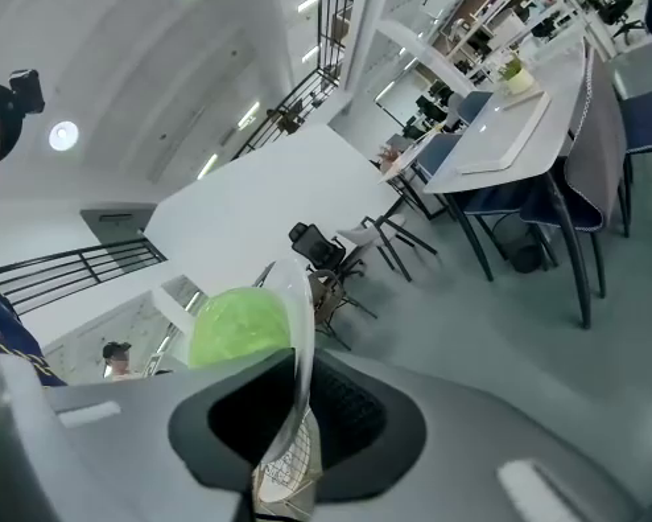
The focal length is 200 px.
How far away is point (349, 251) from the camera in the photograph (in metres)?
3.581

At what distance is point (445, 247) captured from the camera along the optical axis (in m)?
1.810

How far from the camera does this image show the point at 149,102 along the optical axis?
2.937 meters

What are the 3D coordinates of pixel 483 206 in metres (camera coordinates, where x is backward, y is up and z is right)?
(-0.911, 0.277, 0.844)

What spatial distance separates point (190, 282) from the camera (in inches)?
153.75

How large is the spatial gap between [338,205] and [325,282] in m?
1.677

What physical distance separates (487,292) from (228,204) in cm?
379.9

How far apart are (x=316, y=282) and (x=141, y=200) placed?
577.8 centimetres

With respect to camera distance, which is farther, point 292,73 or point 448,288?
point 292,73

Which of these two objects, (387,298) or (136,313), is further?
(136,313)

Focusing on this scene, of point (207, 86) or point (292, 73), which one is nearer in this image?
point (207, 86)

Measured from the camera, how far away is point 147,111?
305.7 centimetres

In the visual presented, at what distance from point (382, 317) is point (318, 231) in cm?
179.2

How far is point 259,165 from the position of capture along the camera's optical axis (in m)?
3.260

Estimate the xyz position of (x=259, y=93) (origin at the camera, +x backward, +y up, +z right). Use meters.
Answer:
(-5.566, 6.004, -2.250)

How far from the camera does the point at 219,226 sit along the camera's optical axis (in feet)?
11.069

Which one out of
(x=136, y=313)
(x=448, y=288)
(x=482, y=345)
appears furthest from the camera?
(x=136, y=313)

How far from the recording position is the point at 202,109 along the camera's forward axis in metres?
4.382

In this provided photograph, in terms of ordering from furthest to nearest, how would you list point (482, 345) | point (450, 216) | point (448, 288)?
point (450, 216) > point (448, 288) > point (482, 345)

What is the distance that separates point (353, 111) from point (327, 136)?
3435 millimetres

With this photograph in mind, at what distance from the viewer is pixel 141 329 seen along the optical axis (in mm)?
3273

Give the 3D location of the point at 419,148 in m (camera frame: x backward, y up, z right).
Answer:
(-1.557, 0.975, 0.838)

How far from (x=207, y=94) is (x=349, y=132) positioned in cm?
445.2
